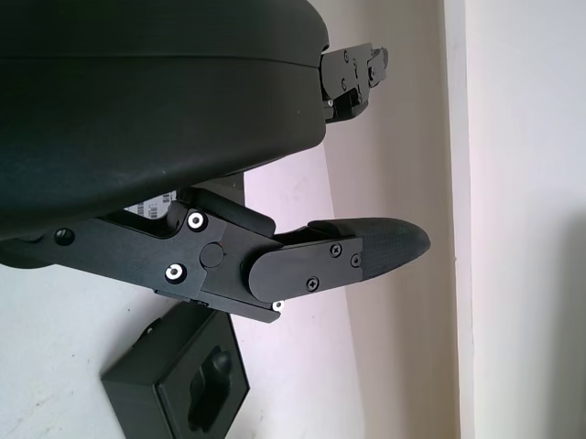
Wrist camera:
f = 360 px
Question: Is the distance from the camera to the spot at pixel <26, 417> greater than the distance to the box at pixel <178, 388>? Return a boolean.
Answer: False

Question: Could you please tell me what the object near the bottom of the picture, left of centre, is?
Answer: It is a black box-like object with a shaped recess in one face.

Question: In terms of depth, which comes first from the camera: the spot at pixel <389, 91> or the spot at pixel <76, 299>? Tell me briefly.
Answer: Pretty sure it's the spot at pixel <76, 299>.

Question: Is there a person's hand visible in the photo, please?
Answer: No, there is no person's hand visible in the photo.

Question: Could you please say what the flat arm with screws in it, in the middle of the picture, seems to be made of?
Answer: Black-coated metal, it seems.

